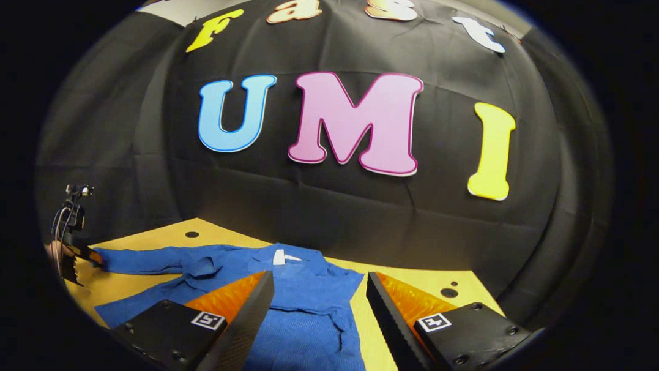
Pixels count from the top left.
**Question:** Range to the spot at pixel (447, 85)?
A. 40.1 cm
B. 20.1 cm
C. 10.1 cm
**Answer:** A. 40.1 cm

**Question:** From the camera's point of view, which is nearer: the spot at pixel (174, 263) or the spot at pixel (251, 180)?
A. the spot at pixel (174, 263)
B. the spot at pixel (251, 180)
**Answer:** A. the spot at pixel (174, 263)

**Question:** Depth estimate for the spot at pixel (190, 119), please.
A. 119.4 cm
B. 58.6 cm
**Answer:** B. 58.6 cm

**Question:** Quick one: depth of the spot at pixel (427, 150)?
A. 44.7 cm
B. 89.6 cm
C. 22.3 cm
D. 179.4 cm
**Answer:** A. 44.7 cm

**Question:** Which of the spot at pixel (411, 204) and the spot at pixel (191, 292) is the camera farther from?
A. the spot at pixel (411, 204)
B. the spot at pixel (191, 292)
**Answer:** A. the spot at pixel (411, 204)

